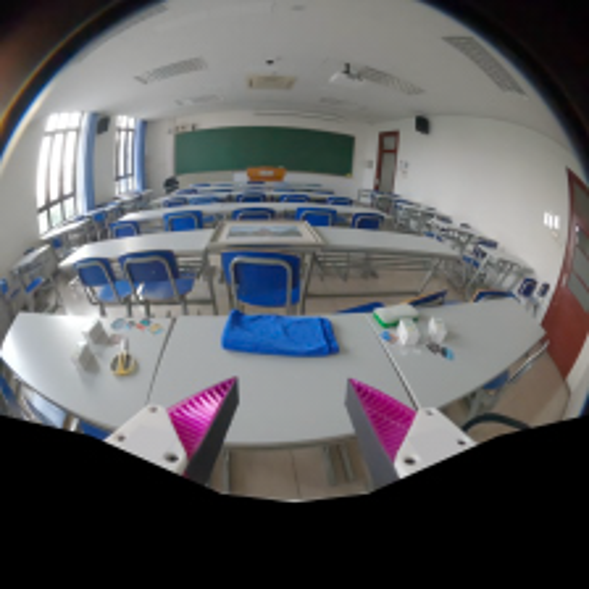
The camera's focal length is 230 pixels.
**To land on the blue towel at <253, 335>, should the green board at <230, 148> move up or down on screen?**
Down

**To reach the green board at <230, 148>, which is stationary, would the blue towel at <253, 335> move closer to the camera or farther from the camera?**
Farther

